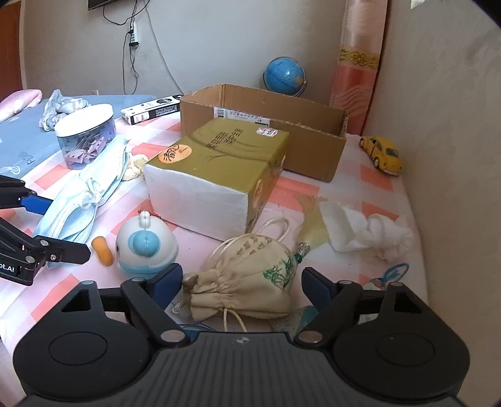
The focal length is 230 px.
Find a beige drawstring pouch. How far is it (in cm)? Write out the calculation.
Pixel: (250, 275)
Opposite edges: (184, 293), (296, 268)
Size in pixels = sqrt((296 - 184)^2 + (293 - 268)^2) = 115 px
Real size ≈ 7.6 cm
Depth = focal length * real size / size in pixels = 230 * 7.6 / 115 = 15.2 cm
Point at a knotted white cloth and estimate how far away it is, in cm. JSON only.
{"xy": [369, 232], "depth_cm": 17.7}
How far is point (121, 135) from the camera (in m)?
0.242
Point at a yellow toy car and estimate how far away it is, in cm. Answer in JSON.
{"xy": [382, 153], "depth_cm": 32.1}
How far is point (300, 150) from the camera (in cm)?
26.5
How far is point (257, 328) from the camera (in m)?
0.142
